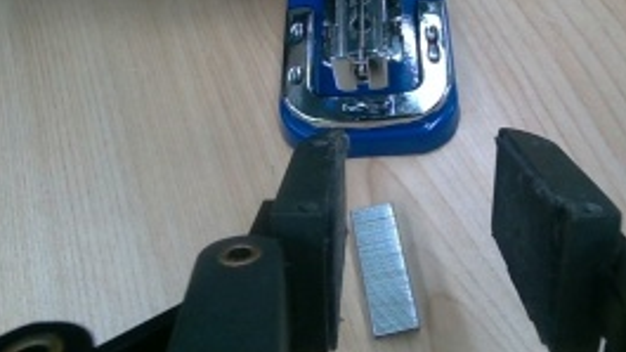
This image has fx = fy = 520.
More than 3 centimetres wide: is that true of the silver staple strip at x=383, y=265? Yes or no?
no
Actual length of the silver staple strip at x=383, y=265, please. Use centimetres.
roughly 3.6 centimetres
